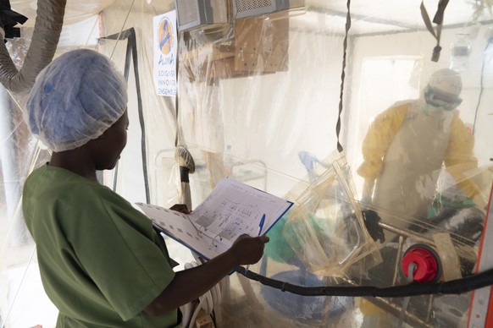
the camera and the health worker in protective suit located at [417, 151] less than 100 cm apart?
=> No
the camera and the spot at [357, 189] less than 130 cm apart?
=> No
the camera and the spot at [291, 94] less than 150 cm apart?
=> No
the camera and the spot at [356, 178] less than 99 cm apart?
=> No
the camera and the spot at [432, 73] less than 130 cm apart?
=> No
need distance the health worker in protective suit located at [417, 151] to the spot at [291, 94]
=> 0.885 m
